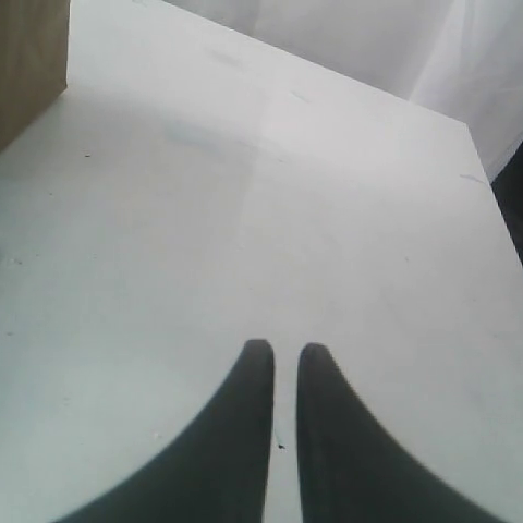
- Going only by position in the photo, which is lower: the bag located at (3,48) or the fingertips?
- the fingertips
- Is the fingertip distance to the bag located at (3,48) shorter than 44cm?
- yes
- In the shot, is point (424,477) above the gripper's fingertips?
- no
